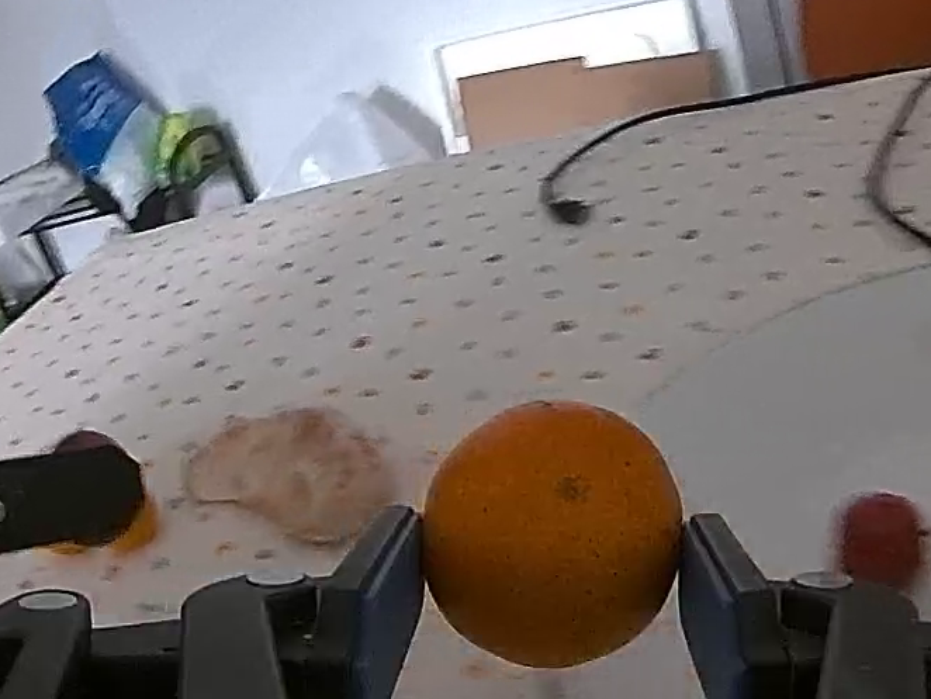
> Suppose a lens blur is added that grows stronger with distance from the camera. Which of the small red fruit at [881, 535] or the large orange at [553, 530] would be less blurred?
the large orange
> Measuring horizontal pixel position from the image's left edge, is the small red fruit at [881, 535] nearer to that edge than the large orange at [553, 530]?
no
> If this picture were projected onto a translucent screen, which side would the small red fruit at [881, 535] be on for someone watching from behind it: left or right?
left
